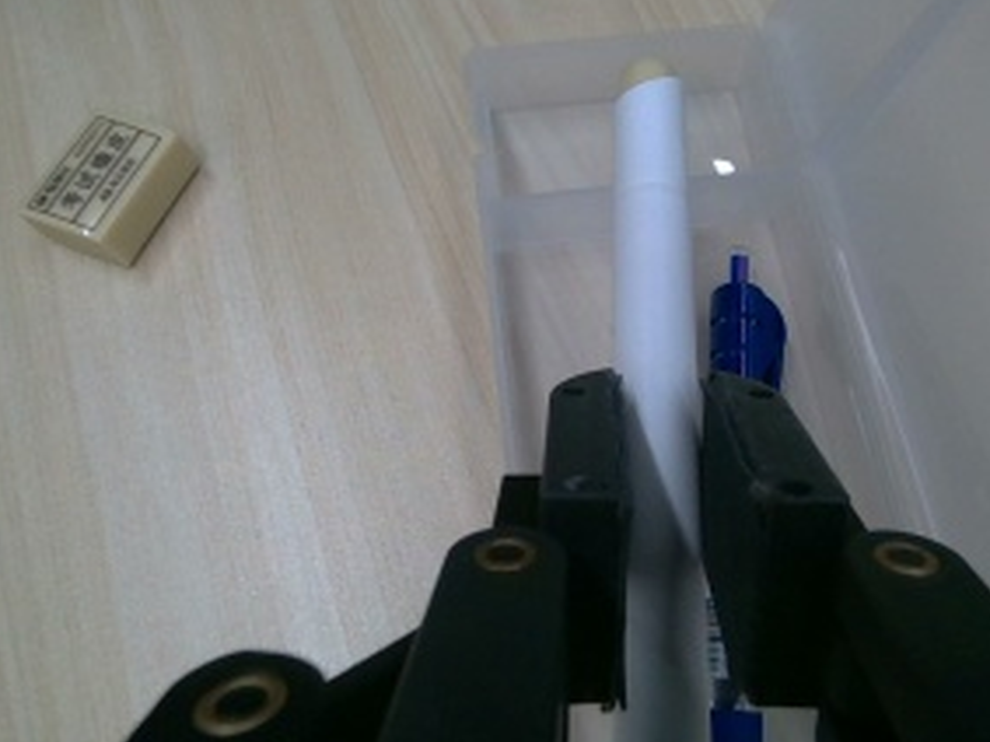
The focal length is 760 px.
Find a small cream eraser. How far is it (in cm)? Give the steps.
Pixel: (96, 208)
Edge pixels: (69, 248), (152, 126)
Size in the image = √((152 − 69)² + (248 − 126)²) = 148 px
Real size ≈ 3.3 cm
Distance from the camera = focal length × real size / size in the image = 760 × 3.3 / 148 = 16.9 cm
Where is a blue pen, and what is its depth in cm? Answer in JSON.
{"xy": [746, 320], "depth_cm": 16.3}
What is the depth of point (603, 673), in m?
0.074
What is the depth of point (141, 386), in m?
0.166
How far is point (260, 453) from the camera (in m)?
0.161
